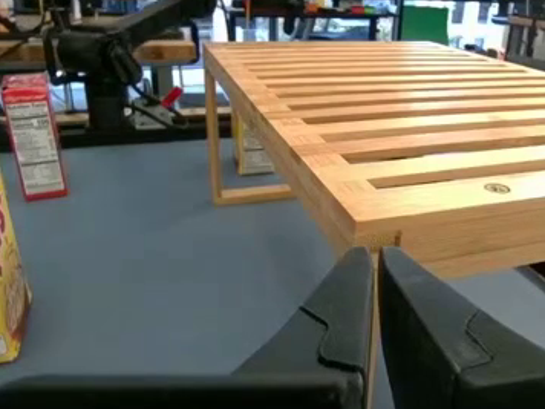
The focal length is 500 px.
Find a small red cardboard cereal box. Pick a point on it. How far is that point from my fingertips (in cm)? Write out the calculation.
Where the fingertips would meet: pixel (382, 273), depth ~ 10.9 cm
Small red cardboard cereal box: pixel (31, 123), depth ~ 50.8 cm
Ahead = object depth - fingertip depth = 50.8 - 10.9 = 39.9 cm
Right of the fingertips ~ -32.3 cm
Down from the fingertips ~ -8.5 cm
Straight-line distance = sqrt(ahead**2 + right**2 + down**2) = sqrt(39.9**2 + (-32.3)**2 + (-8.5)**2) = 52.0 cm
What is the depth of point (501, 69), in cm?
39.1
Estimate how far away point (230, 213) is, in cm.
52.6
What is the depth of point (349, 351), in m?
0.062
